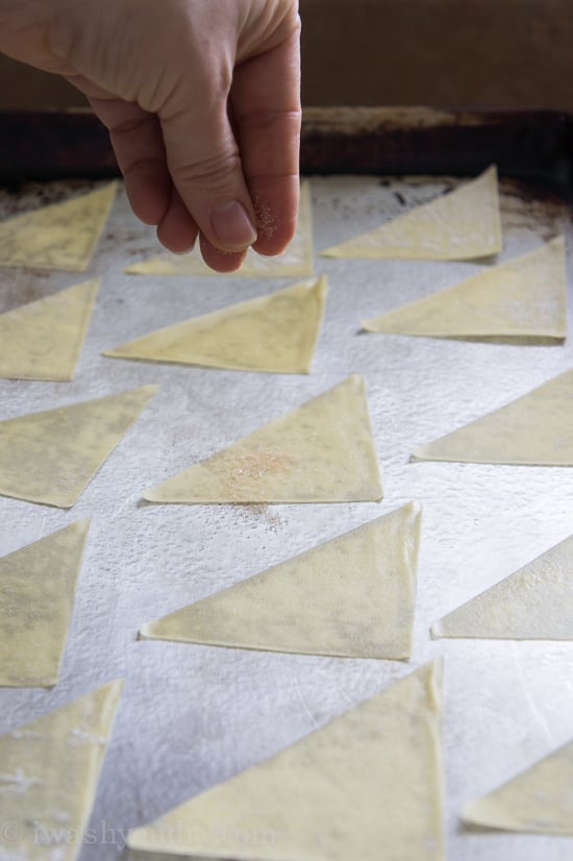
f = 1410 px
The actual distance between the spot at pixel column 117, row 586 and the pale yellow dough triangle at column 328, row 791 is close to 96 mm.
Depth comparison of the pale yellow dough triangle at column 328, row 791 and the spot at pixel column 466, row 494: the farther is the spot at pixel column 466, row 494.
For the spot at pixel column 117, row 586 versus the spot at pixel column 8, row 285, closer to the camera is the spot at pixel column 117, row 586.
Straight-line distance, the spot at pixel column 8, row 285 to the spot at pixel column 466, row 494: 207 mm.
